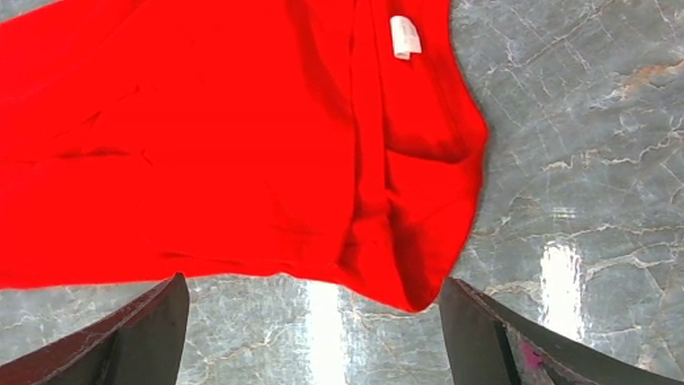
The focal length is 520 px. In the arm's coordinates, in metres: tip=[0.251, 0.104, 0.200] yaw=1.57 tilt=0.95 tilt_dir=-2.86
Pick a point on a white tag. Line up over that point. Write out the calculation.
White tag: at (405, 34)
Going straight down, the gripper lands at: (419, 258)
Error right in the picture ≈ -0.005 m
Error up in the picture ≈ 0.136 m
Picture right, in the arm's axes = (cos(yaw), sin(yaw)) = (cos(1.57), sin(1.57)) = (0.001, 1.000)
Picture up, in the arm's axes = (-sin(yaw), cos(yaw)) = (-1.000, 0.001)
Move = error right * picture right + error up * picture up = -0.005 * (0.001, 1.000) + 0.136 * (-1.000, 0.001) = (-0.136, -0.005) m
Target = tip + move = (0.251, 0.104) + (-0.136, -0.005) = (0.115, 0.099) m
Distance to move = sqrt((-0.136)^2 + (-0.005)^2) = 0.136 m
Lined up to begin with (within 0.02 m)? 0.136 >= 0.02, so no
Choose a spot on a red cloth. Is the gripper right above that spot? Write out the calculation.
Red cloth: at (218, 116)
Going straight down, the gripper lands at: (419, 258)
Error right in the picture ≈ -0.139 m
Error up in the picture ≈ 0.098 m
Picture right, in the arm's axes = (cos(yaw), sin(yaw)) = (cos(1.57), sin(1.57)) = (0.001, 1.000)
Picture up, in the arm's axes = (-sin(yaw), cos(yaw)) = (-1.000, 0.001)
Move = error right * picture right + error up * picture up = -0.139 * (0.001, 1.000) + 0.098 * (-1.000, 0.001) = (-0.098, -0.139) m
Target = tip + move = (0.251, 0.104) + (-0.098, -0.139) = (0.153, -0.035) m
Distance to move = sqrt((-0.098)^2 + (-0.139)^2) = 0.170 m
Lined up (within 0.02 m)? 0.170 >= 0.02, so no
